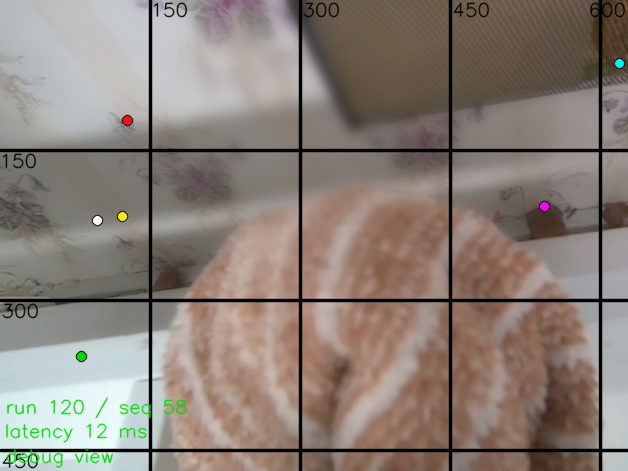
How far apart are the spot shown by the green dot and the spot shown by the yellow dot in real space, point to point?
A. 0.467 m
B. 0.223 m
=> A
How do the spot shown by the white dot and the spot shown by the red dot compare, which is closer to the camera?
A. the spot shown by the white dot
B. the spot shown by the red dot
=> B
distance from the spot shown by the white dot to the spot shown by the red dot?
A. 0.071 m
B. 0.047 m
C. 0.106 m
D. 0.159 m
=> D
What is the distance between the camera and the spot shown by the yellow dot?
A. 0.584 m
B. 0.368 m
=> A
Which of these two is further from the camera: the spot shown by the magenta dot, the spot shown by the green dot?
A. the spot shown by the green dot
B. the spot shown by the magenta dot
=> B
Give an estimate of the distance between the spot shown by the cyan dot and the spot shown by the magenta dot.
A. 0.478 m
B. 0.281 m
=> B
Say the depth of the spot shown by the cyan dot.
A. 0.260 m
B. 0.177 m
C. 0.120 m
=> A
